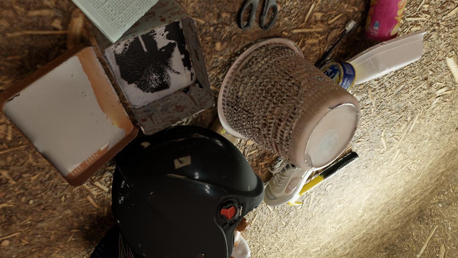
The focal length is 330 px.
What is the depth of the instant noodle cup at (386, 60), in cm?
74.8
